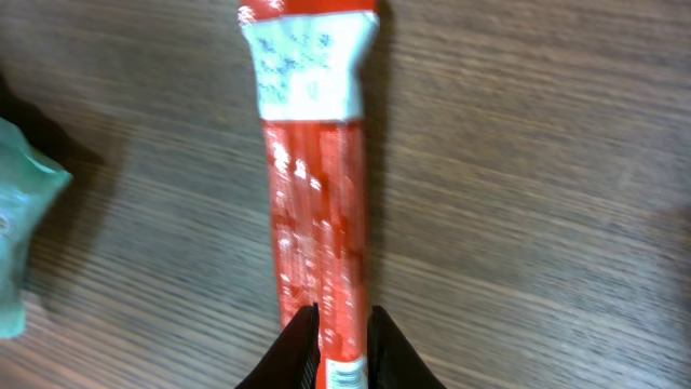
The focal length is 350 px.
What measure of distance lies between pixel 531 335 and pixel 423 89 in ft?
0.264

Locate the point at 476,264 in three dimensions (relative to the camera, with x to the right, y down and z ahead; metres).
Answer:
(0.040, 0.021, 0.103)

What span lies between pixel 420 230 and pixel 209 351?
115 mm

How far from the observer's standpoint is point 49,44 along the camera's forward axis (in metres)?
0.122

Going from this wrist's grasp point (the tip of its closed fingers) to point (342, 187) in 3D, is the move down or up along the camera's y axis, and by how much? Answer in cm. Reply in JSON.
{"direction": "up", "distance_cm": 3.7}

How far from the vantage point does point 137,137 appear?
0.409 feet

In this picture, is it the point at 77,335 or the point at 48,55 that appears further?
the point at 77,335

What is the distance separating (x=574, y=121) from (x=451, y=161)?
0.030 m

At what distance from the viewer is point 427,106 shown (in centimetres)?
9.1

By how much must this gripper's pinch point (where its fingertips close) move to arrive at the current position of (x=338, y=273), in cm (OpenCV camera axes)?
(-0.1, -1.1, 0.8)

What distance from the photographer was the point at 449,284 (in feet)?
0.353

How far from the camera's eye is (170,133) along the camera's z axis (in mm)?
119

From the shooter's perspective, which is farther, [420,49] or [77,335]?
[77,335]

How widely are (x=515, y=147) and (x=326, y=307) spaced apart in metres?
0.069

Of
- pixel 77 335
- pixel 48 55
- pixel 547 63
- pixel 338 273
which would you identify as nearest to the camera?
pixel 547 63

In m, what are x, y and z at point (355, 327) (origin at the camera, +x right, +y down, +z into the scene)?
(0.004, 0.041, 0.106)

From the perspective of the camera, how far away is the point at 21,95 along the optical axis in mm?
134

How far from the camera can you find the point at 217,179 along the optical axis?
0.394 ft

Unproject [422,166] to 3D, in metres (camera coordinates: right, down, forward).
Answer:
(0.022, -0.007, 0.097)

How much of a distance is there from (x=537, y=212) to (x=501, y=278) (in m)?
0.023

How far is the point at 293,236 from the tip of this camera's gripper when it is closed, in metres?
0.028

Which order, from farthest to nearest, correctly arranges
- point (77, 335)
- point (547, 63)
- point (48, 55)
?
1. point (77, 335)
2. point (48, 55)
3. point (547, 63)

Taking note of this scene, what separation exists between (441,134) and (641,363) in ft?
0.285

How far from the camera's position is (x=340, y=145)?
0.092 metres

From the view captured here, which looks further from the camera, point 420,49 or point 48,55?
point 48,55

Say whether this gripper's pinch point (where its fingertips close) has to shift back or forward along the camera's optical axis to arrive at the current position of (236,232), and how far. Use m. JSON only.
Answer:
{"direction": "forward", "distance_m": 0.031}

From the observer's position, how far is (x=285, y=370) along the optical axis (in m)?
0.061
